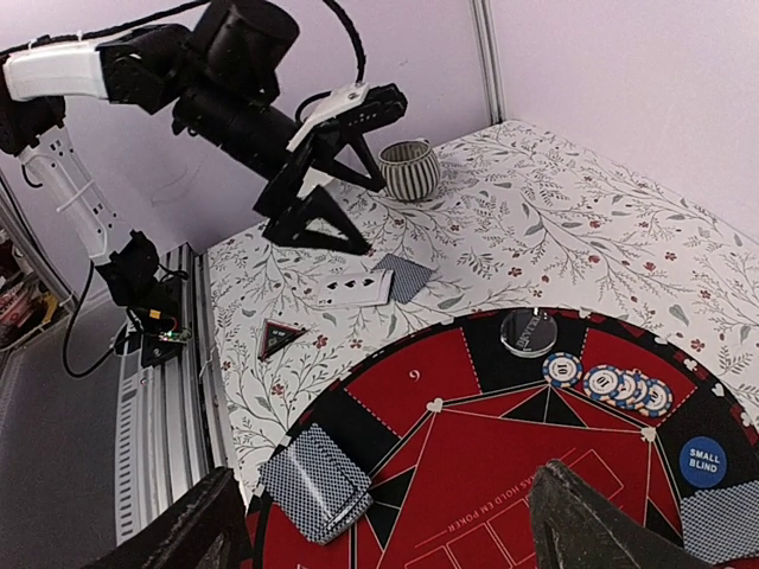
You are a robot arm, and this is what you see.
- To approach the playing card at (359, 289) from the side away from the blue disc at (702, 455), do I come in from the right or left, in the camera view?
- left
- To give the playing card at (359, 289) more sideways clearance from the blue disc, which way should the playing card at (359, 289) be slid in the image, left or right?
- left
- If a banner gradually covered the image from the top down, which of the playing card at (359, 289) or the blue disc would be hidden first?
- the playing card
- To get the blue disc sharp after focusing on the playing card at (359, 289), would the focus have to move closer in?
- yes
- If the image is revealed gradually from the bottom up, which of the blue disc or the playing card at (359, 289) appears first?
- the blue disc
